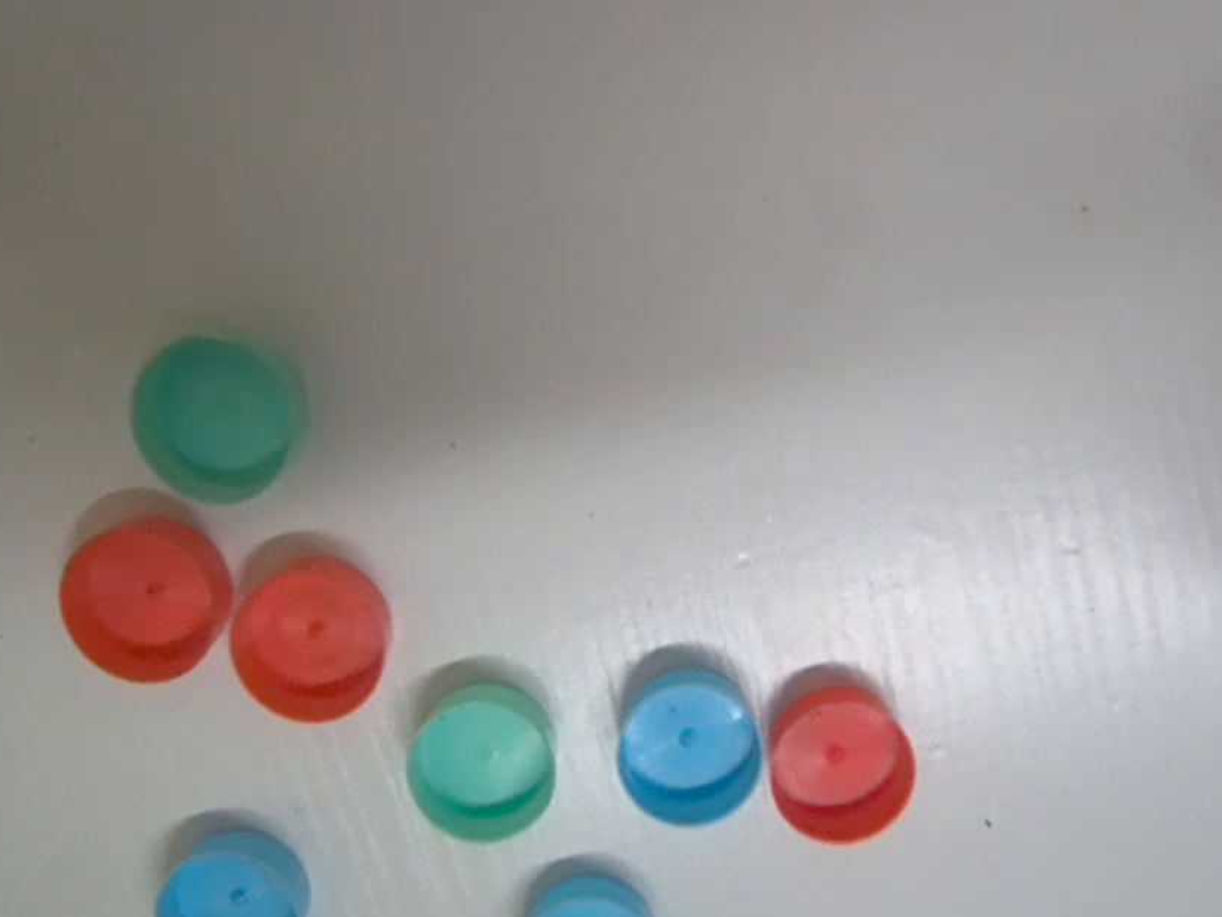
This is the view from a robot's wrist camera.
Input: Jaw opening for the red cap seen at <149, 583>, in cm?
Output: 2.9cm
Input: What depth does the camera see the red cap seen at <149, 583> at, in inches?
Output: 6.8in
